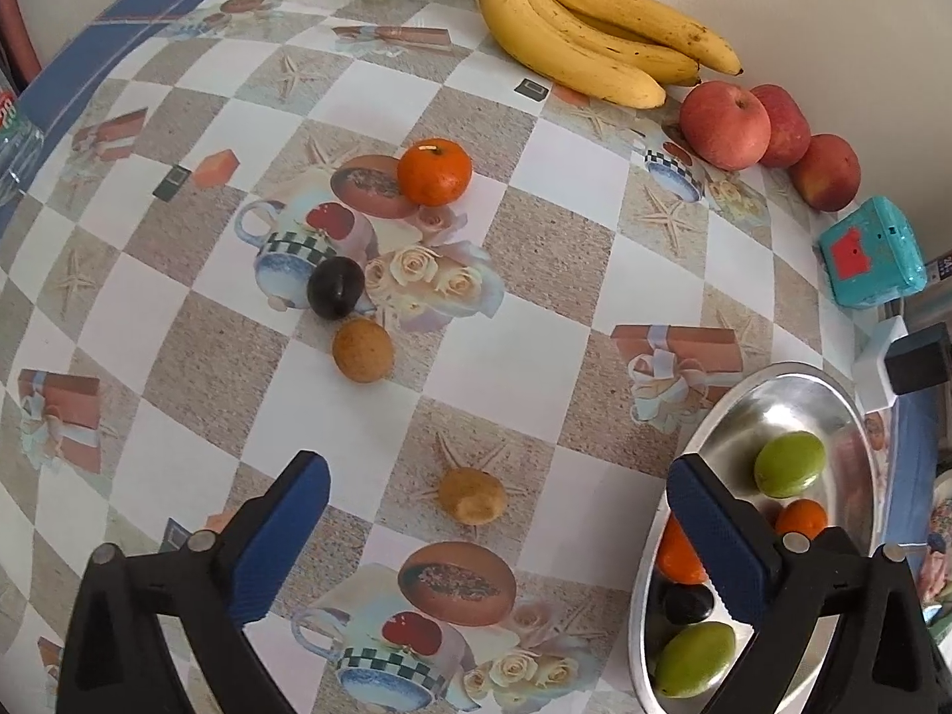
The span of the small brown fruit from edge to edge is 3 centimetres.
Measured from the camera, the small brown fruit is 14 centimetres away.
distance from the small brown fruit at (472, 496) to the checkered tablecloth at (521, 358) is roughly 7 centimetres
